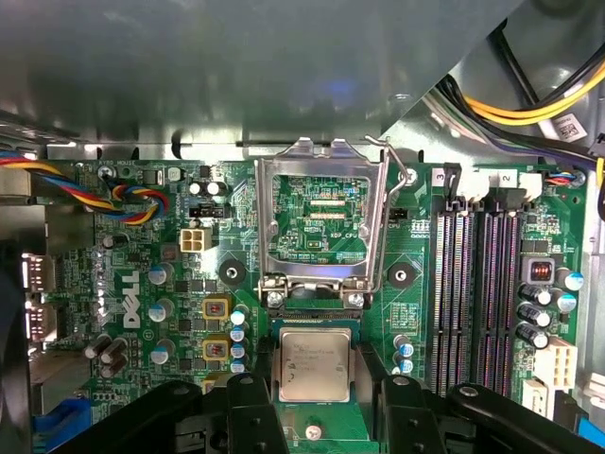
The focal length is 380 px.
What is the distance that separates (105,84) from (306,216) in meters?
0.096

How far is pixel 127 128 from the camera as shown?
0.137 meters

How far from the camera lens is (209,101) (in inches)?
4.00

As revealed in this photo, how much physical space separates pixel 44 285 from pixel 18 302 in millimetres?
55

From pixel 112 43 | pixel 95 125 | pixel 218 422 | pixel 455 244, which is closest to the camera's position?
pixel 112 43

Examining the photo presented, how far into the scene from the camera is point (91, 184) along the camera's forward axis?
0.166 m

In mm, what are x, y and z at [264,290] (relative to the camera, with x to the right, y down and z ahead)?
(-16, 25, 165)

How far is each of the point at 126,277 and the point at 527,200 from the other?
6.88 inches

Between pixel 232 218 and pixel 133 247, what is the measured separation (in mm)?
47

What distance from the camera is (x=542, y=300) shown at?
0.154 metres

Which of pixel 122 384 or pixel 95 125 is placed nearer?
pixel 95 125

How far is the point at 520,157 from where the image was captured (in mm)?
165

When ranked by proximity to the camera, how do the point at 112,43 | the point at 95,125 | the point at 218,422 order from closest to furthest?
the point at 112,43
the point at 218,422
the point at 95,125

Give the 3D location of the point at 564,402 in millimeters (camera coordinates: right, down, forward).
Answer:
(112, 71, 157)

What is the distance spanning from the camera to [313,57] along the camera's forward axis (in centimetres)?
7.1

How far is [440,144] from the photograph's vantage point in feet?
0.558

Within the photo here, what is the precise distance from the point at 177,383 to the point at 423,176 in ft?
0.409

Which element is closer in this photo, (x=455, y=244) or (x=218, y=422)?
(x=218, y=422)

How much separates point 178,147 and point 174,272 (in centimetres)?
5.7

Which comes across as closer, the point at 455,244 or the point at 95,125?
the point at 95,125

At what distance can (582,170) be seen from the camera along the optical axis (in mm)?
161

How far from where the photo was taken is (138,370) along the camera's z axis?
172mm

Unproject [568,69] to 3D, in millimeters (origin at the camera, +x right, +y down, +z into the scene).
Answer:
(121, -74, 167)
